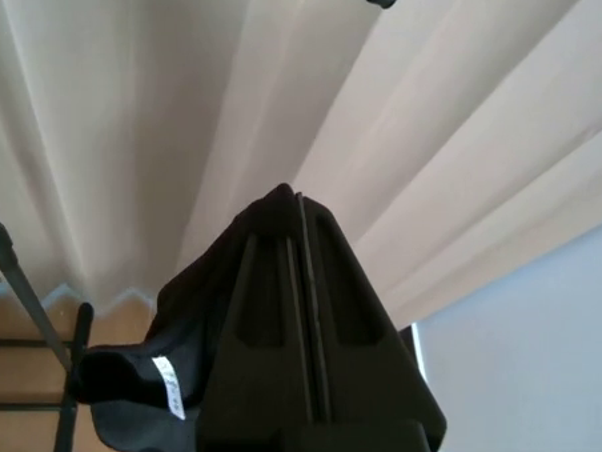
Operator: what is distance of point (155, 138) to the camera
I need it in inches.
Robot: 27.1
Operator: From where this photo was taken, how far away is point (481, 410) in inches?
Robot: 45.7
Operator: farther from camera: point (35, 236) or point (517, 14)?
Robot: point (35, 236)
